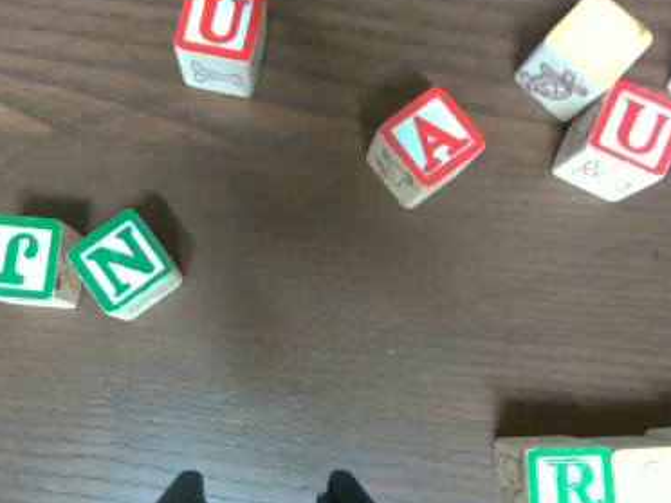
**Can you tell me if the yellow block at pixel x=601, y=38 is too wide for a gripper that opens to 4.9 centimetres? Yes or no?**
no

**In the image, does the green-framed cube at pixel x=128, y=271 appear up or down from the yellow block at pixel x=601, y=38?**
down

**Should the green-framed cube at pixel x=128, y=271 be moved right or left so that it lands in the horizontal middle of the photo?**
right

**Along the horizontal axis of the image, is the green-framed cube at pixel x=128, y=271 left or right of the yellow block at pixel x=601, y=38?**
left

